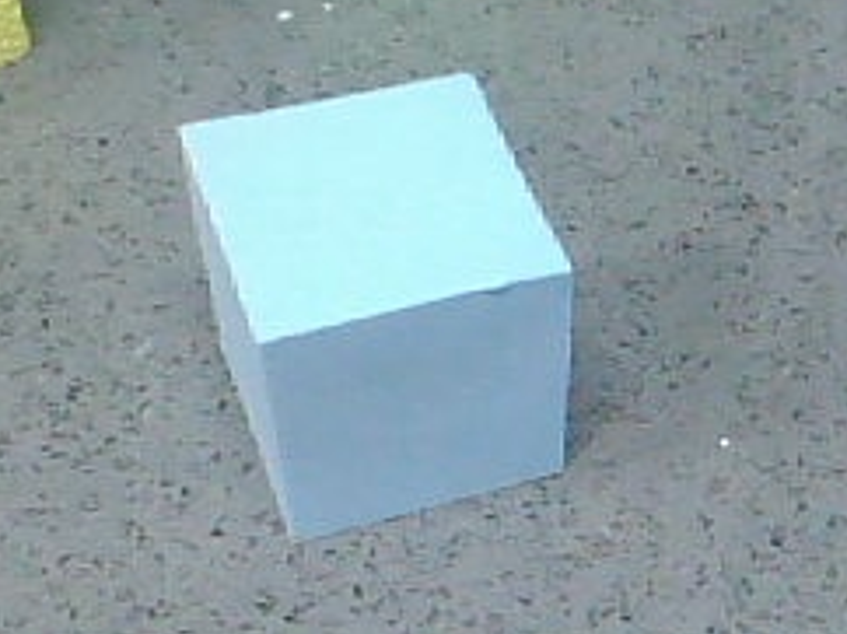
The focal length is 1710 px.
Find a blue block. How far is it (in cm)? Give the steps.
Location: (390, 274)
Edge pixels: (351, 97), (440, 504)
Span in the image = sqrt((440 - 351)^2 + (504 - 97)^2) = 417 px
Physical span: about 8.3 cm
Depth = focal length * physical span / span in the image = 1710 * 8.3 / 417 = 34.0 cm
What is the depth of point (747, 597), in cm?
35.2
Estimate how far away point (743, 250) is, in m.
0.412
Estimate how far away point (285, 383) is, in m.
0.314
